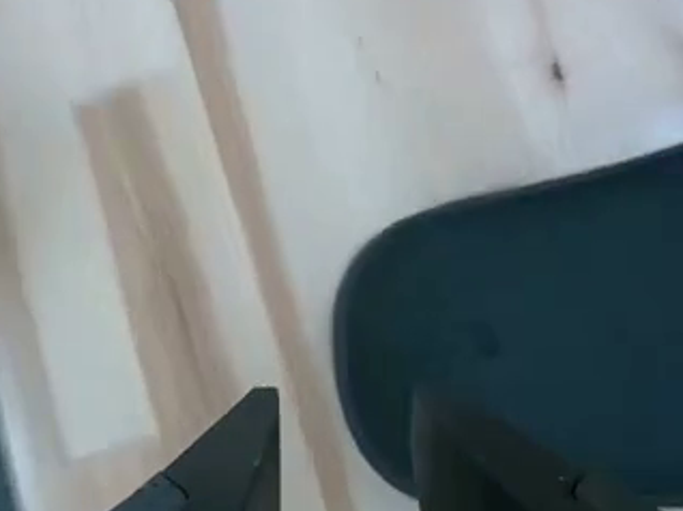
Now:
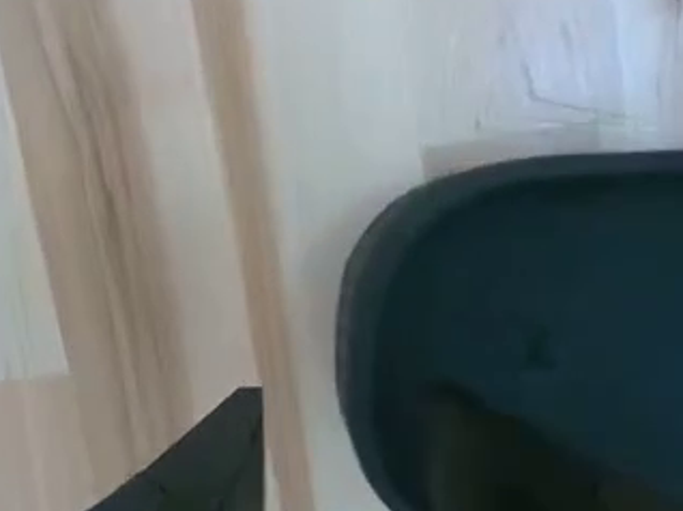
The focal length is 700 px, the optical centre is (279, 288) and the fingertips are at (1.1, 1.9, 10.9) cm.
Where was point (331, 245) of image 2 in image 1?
[329, 299]
